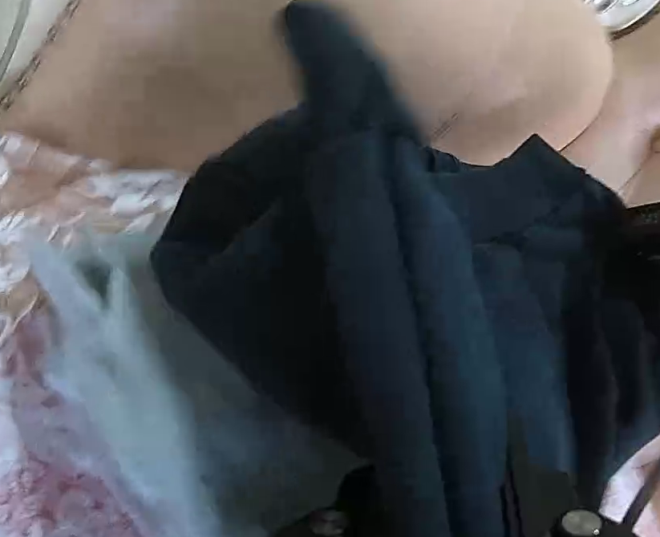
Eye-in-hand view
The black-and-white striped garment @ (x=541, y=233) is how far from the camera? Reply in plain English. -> I can't spot any black-and-white striped garment.
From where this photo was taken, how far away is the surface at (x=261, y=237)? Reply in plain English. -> Close to 12.9 centimeters.
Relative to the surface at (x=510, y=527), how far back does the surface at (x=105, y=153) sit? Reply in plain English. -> 18.2 centimeters behind.
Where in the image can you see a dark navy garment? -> (x=420, y=303)
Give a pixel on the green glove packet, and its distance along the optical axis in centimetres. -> No green glove packet in view, so I can't say.
